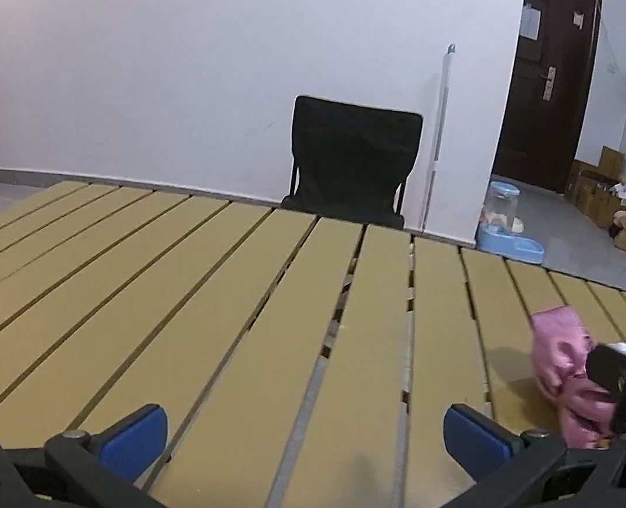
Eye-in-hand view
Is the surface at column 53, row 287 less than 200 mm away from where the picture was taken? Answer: No.
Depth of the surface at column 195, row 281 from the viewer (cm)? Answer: The depth is 36 cm.
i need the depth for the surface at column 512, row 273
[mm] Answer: I'd say 468 mm.
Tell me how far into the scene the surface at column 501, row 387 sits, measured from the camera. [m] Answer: I'd estimate 0.28 m.
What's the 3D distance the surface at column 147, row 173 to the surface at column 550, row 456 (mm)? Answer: That's roughly 2039 mm.
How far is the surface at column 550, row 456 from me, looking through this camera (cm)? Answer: Around 8 cm.
